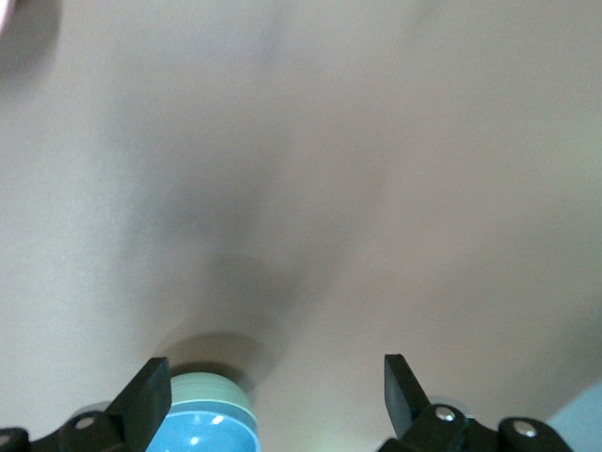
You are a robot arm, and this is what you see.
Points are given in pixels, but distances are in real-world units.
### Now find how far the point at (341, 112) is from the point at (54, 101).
197 mm

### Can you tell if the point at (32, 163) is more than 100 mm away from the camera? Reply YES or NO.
YES

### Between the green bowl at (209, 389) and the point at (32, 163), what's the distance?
256 mm

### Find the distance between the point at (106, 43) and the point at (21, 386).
345 mm

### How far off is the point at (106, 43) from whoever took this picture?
224 mm

